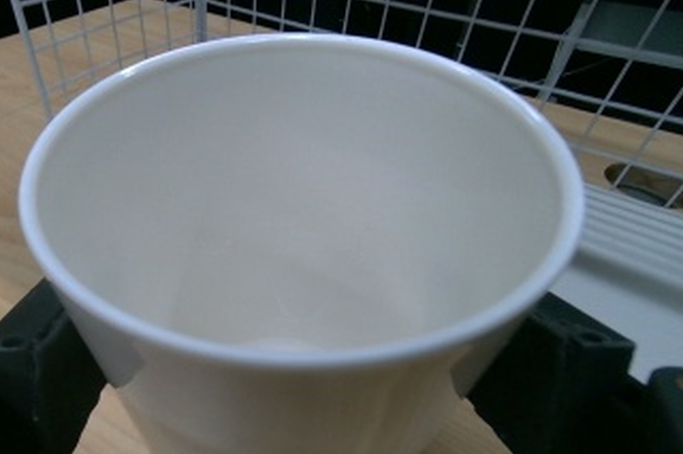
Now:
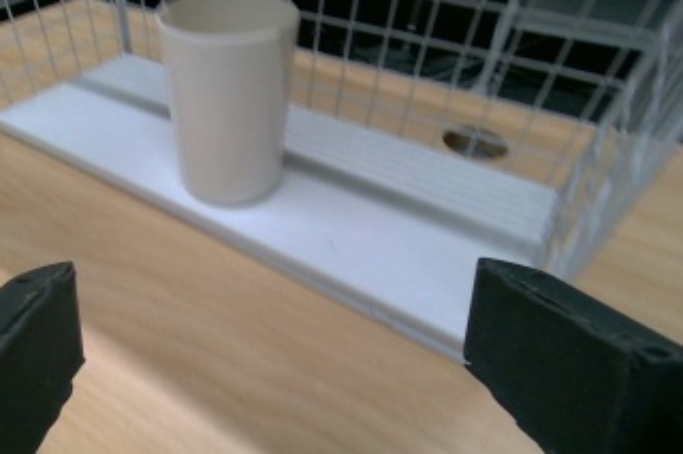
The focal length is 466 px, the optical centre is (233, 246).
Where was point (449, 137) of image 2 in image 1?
[611, 175]
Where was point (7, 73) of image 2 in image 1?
[62, 77]
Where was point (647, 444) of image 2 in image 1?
on the gripper
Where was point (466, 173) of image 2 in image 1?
[670, 228]
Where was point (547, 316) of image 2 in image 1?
on the gripper
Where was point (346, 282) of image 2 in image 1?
hidden
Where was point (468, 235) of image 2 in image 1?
out of view
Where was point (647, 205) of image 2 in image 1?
out of view
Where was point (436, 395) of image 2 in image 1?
out of view
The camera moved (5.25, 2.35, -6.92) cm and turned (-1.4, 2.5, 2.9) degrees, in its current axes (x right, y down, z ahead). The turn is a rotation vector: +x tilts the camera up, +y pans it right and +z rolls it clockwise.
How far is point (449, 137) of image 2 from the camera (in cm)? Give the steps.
In image 1: (611, 175)
Lens distortion: small
Without the rotation = (611, 175) rotated by (1.4, -2.5, -2.9) degrees = (576, 148)
Shift in x = 576 - 449 = 127 px
Pixels from centre = 576 - 233 = 343 px
Depth = (focal length × move right - pixels from centre × move ahead) / shift = (466 × 5.25 - 343 × (-6.92)) / 127 = (2446.5 - (-2373.56)) / 127 = 4820.06 / 127 = 38.0 cm
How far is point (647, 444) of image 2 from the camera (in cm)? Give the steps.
In image 1: it moves with the camera, so can't triangulate
Depth ≈ 6.1 cm
